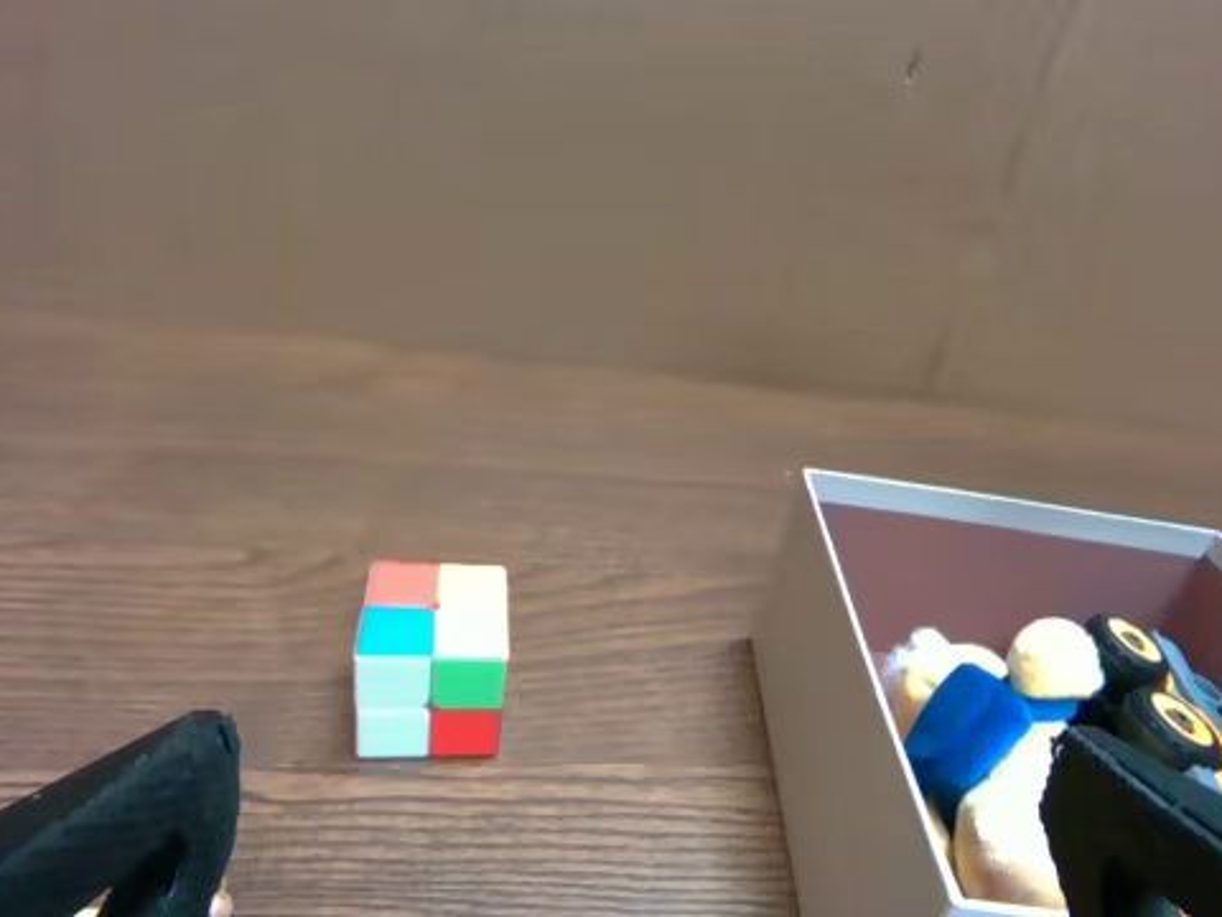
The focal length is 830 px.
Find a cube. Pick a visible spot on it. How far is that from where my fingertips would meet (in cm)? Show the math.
Where the fingertips would meet: at (640, 754), depth ≈ 9.5 cm
Cube: at (431, 632), depth ≈ 27.7 cm
Ahead = object depth − fingertip depth = 27.7 − 9.5 = 18.2 cm
Right of the fingertips ≈ -7.2 cm
Down from the fingertips ≈ 2.4 cm
Straight-line distance = √(ahead² + right² + down²) = √(18.2² + (-7.2)² + 2.4²) = 19.7 cm
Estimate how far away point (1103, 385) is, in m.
0.70
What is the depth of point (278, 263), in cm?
55.0
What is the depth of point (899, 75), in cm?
54.9
